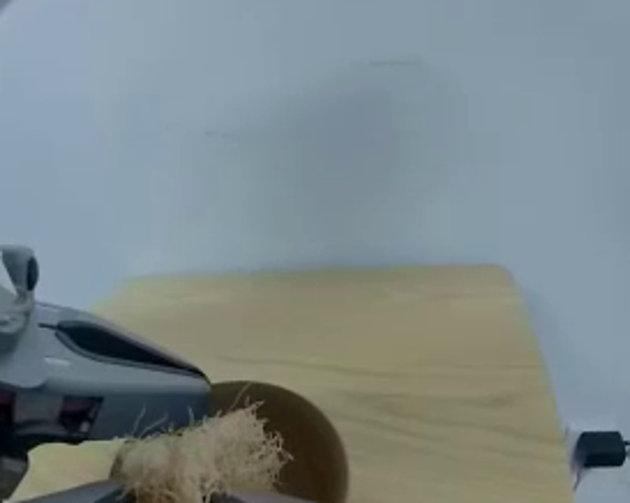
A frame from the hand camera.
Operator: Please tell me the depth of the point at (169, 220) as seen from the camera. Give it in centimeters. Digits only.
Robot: 52.0
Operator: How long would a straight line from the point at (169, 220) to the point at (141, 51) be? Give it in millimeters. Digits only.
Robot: 255
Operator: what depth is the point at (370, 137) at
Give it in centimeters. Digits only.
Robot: 42.9
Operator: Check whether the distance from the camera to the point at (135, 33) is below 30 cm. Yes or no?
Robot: No
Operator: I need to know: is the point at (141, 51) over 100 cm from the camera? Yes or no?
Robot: No
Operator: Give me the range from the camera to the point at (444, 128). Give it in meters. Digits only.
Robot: 0.411
